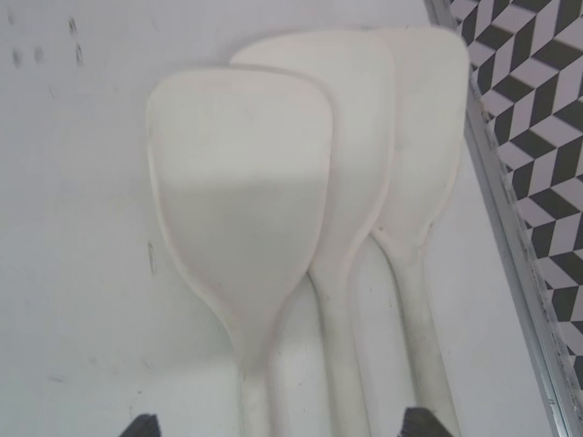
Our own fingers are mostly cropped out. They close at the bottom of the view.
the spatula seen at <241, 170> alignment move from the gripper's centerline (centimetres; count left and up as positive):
+0.9, +2.3
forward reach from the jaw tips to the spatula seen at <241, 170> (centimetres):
12.5
